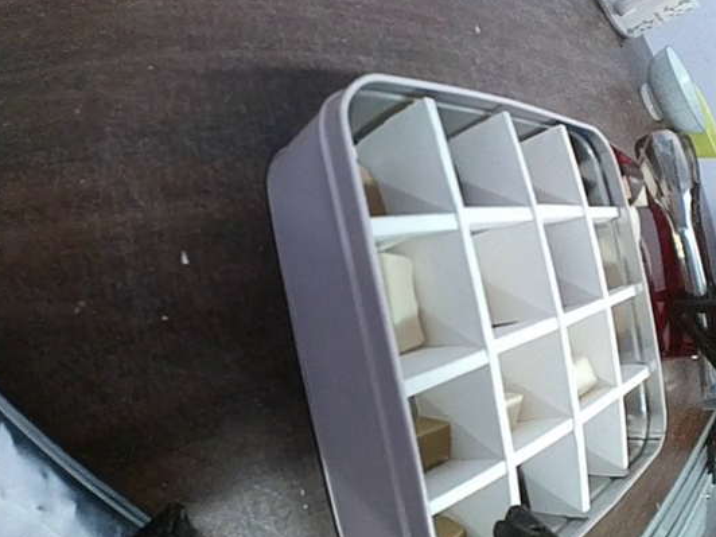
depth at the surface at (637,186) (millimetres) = 315
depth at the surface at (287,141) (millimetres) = 178
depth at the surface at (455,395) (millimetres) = 156
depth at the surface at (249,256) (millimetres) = 160
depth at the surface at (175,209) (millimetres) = 148
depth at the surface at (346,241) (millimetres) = 126
